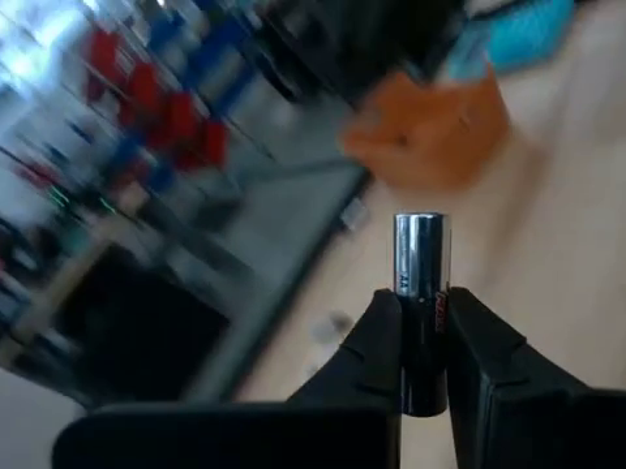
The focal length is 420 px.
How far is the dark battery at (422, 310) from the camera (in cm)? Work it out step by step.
Real size ≈ 4.3 cm
Edges: (422, 214), (422, 416)
Size in the image = 416 − 214 = 202 px
Depth = focal length × real size / size in the image = 420 × 4.3 / 202 = 8.9 cm
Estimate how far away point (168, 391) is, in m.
2.25
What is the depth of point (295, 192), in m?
3.12
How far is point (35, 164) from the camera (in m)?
3.27
